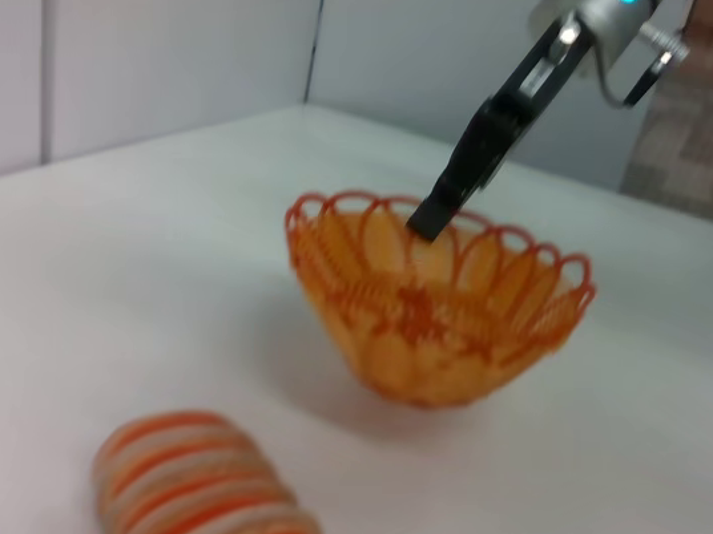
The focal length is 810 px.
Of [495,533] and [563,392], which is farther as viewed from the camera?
[563,392]

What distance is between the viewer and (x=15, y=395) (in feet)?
1.118

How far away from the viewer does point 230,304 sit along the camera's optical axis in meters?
0.449

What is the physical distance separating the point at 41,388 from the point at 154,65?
1.229 ft

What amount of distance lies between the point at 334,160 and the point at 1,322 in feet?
1.335

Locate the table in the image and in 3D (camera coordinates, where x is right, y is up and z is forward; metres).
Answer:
[701,415], at (0.185, -0.080, 0.432)

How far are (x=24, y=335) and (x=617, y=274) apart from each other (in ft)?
1.371

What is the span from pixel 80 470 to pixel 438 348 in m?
0.144

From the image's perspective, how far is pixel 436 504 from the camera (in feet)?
1.061

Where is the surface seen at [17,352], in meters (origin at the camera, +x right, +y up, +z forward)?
(-0.152, -0.039, 0.369)

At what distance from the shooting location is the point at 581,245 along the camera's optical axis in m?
0.656

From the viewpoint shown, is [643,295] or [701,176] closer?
[643,295]

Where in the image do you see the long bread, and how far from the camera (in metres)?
[210,512], 0.249 metres

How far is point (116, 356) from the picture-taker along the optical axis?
38.1cm

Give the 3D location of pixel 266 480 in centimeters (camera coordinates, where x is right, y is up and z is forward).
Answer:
(-3.0, -7.3, 27.5)

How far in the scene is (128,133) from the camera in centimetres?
65.7

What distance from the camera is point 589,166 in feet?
2.844

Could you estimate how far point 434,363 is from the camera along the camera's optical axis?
32.9cm

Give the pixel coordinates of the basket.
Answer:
[438,310]

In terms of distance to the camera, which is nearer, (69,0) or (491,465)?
(491,465)
